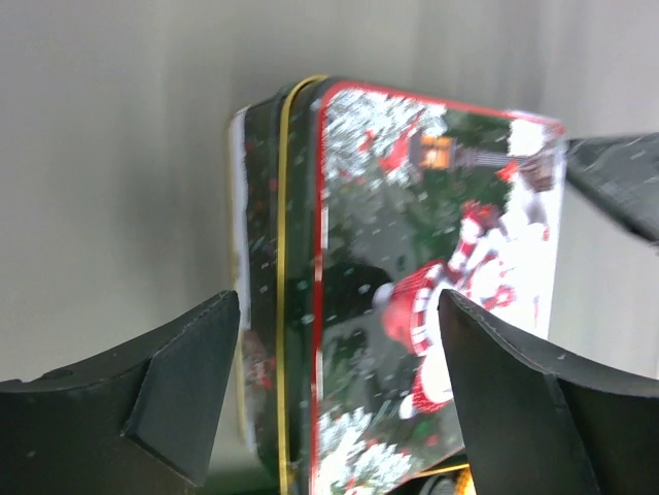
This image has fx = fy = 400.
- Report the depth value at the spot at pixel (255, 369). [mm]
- 161 mm
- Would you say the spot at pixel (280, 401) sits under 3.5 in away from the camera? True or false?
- false
